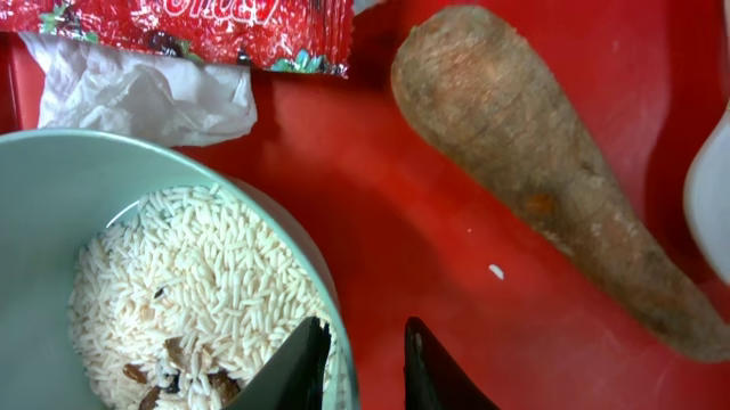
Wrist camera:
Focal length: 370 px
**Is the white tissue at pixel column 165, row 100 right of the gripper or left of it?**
left

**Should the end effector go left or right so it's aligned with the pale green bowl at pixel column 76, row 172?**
left

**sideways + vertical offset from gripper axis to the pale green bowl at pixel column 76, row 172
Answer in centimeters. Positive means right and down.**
[-7, -4]

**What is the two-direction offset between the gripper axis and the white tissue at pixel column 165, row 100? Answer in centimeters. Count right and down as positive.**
[-5, -5]

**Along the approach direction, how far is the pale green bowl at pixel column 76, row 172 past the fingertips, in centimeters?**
2

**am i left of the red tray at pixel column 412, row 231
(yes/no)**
Yes.

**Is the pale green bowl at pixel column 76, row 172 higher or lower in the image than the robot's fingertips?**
Higher.

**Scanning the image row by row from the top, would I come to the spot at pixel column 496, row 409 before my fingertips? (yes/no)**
No.

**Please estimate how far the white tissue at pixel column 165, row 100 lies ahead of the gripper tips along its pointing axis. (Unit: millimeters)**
32

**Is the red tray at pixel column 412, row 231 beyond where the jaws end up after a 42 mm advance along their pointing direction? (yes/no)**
No.

